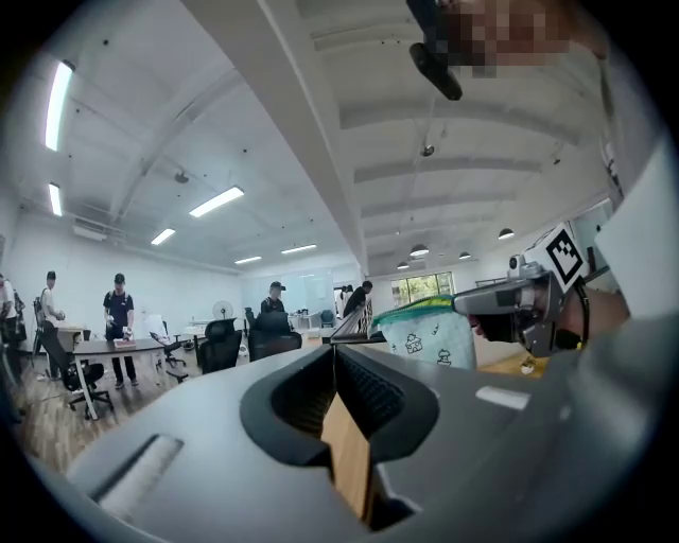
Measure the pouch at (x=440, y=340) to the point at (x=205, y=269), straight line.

Approx. 6.69 metres.

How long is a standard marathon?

A standard marathon is about 42.2 kilometres long.

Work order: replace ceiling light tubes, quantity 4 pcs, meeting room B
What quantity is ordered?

4 pcs

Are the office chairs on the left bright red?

No, the office chairs on the left are black.

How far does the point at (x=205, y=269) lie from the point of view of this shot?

Approx. 4.82 metres.

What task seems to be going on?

Someone seems to be using hand-held grippers to handle a light bag with small drawings on it.

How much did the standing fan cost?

The photo can't show what the fan cost, so I can't tell.

